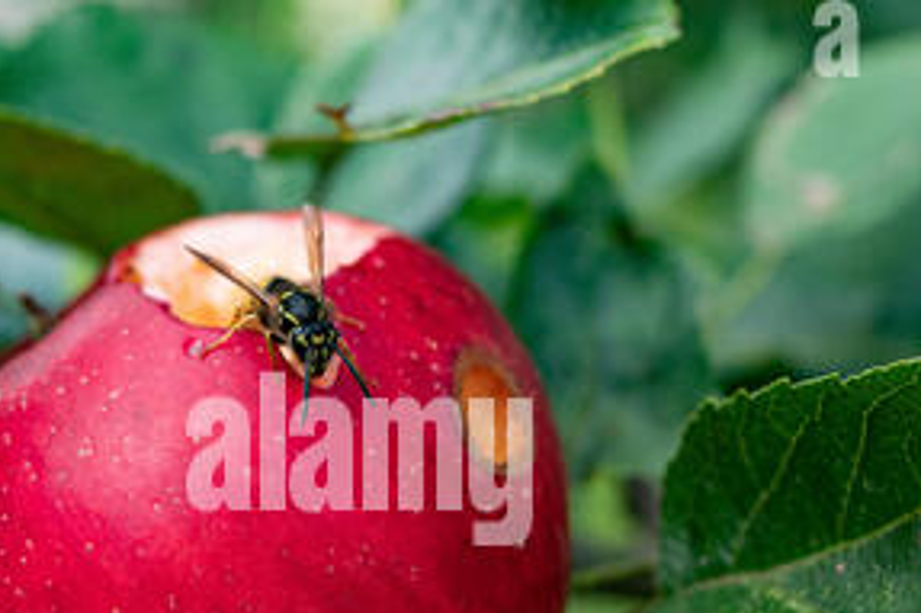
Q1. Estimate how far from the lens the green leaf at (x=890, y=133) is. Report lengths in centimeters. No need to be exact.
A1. That's 32 cm.

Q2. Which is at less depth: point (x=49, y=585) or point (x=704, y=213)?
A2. Point (x=49, y=585) is closest.

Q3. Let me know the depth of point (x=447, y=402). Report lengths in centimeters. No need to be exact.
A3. I'd say 20 cm.

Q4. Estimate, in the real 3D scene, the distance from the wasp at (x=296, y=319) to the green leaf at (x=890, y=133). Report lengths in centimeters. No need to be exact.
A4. Best guess: 15 cm.

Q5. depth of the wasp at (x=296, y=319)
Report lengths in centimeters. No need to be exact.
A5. It's 19 cm away.

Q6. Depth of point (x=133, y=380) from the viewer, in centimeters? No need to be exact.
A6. I'd say 20 cm.

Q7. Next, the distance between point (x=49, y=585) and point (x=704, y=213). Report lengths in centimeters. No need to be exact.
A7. 27 cm

